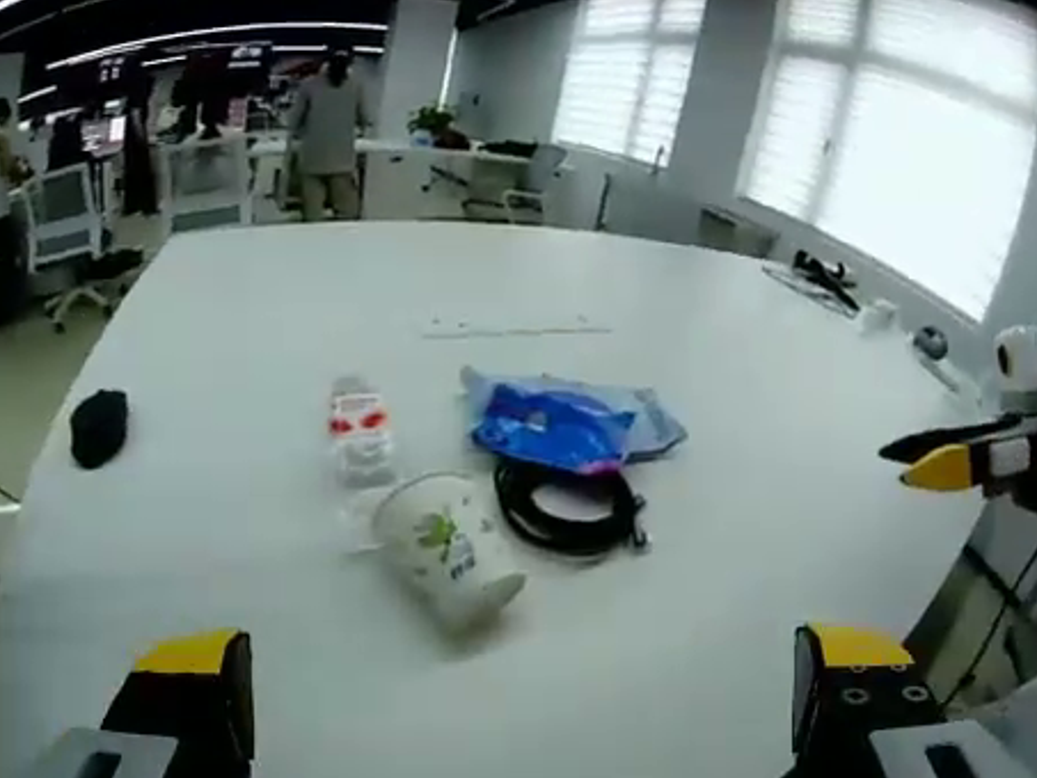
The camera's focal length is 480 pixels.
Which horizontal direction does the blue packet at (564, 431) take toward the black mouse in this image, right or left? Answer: Left.
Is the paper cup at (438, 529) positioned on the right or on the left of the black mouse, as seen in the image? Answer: Right.
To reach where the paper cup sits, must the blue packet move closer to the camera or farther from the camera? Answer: Closer.
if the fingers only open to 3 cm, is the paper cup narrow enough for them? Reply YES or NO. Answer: NO.
